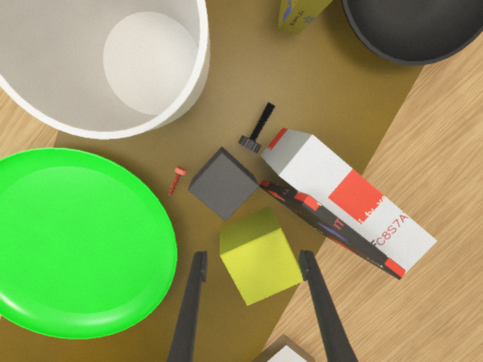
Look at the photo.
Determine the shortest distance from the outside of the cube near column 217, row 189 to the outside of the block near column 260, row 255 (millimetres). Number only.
19
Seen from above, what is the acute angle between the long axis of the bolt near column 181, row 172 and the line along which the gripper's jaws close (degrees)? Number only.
64
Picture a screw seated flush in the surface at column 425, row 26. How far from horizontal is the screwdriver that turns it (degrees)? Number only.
63
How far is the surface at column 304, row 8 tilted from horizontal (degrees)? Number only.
90
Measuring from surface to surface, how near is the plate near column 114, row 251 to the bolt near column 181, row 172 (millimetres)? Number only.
10
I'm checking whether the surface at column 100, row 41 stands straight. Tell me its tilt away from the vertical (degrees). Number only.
10
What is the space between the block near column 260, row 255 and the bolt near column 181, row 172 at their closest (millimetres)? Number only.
56
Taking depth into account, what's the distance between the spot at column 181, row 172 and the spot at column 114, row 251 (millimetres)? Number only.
103
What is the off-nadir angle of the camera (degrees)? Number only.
15
